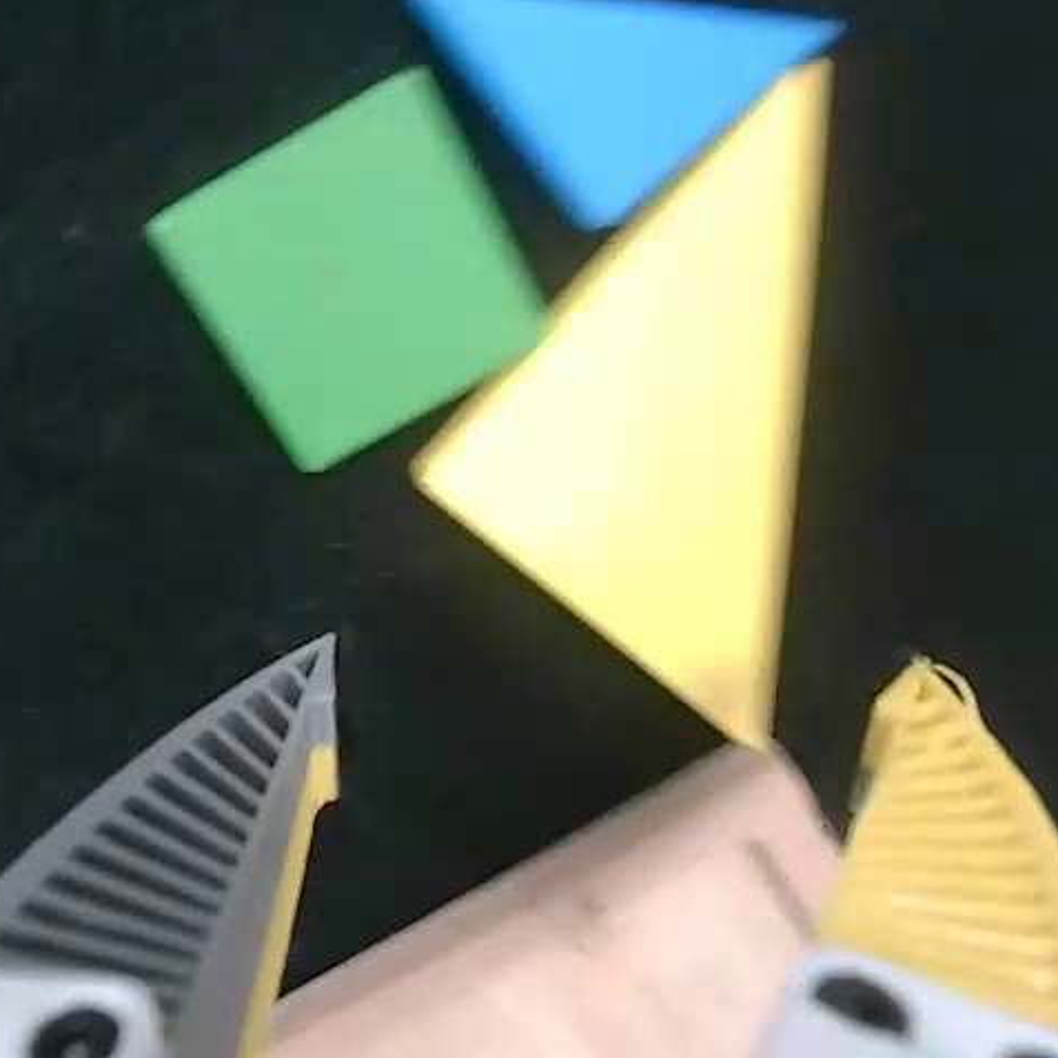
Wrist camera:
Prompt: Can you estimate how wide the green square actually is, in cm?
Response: 3.9 centimeters

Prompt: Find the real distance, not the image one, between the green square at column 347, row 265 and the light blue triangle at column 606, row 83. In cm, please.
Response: 3.9 centimeters

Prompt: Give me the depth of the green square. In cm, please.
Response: 12.1 centimeters

